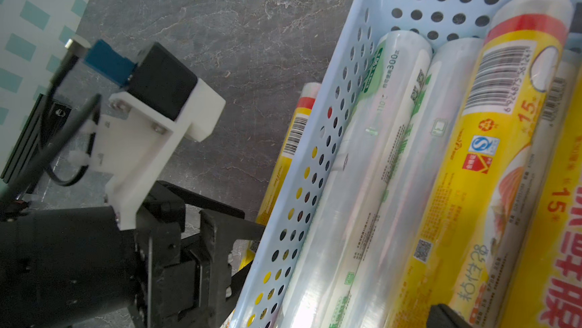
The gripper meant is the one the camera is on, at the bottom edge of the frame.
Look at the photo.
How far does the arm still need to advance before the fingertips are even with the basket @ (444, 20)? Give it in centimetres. Something like 14 cm.
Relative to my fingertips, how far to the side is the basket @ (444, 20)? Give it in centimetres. I'd say 9 cm to the right.
